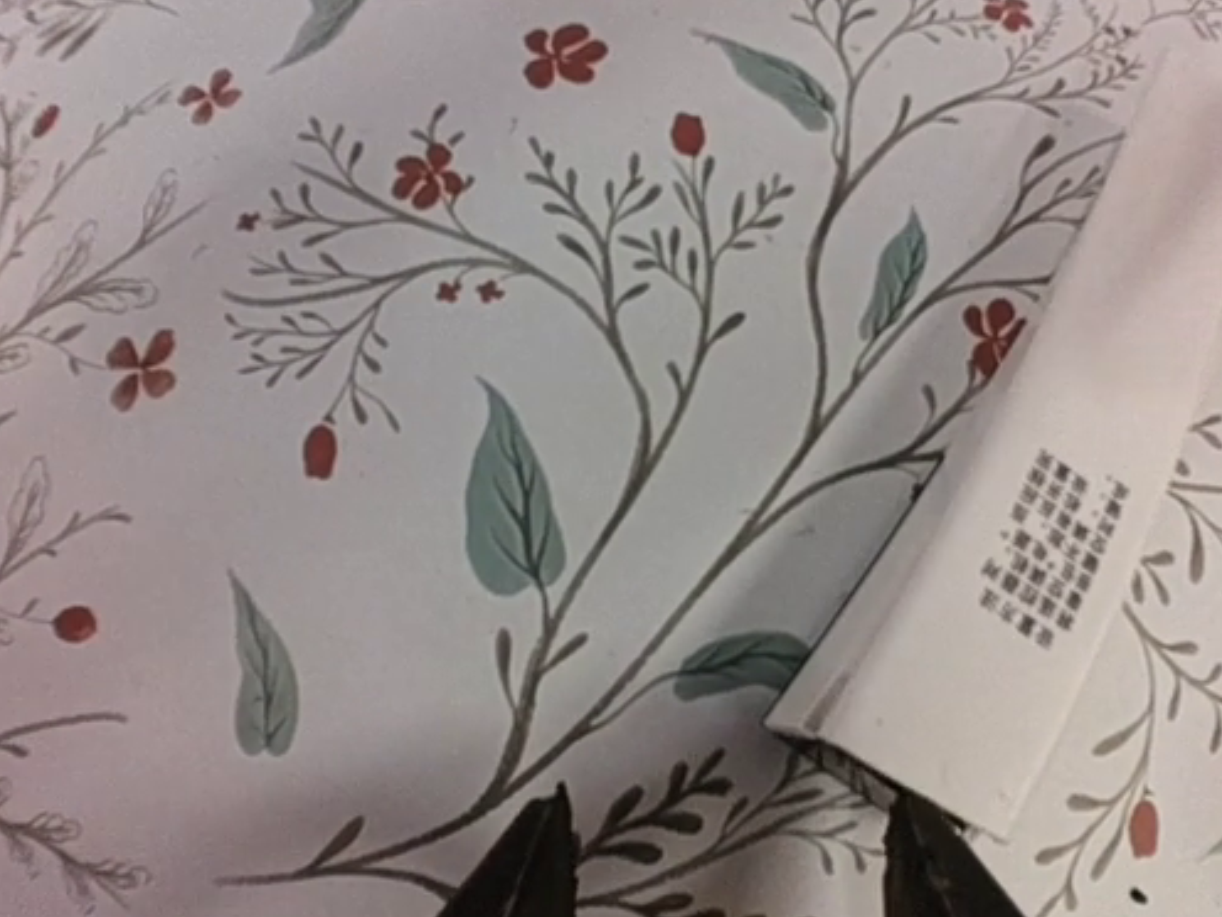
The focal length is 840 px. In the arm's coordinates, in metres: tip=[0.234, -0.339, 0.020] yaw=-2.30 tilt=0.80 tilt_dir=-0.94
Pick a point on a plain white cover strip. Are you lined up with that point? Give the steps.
Plain white cover strip: pixel (947, 674)
Where the gripper would land if lowered straight down: (706, 815)
Error right in the picture ≈ 0.024 m
Error up in the picture ≈ 0.019 m
Picture right, in the arm's axes = (cos(yaw), sin(yaw)) = (cos(-2.30), sin(-2.30)) = (-0.666, -0.746)
Picture up, in the arm's axes = (-sin(yaw), cos(yaw)) = (0.746, -0.666)
Move = error right × picture right + error up × picture up = 0.024 × (-0.666, -0.746) + 0.019 × (0.746, -0.666) = (-0.002, -0.031) m
New position = tip + move = (0.234, -0.339) + (-0.002, -0.031) = (0.232, -0.370) m
Length of the move = √((-0.002)² + (-0.031)²) = 0.031 m
Lined up (within 0.02 m)? 0.031 ≥ 0.02, so no
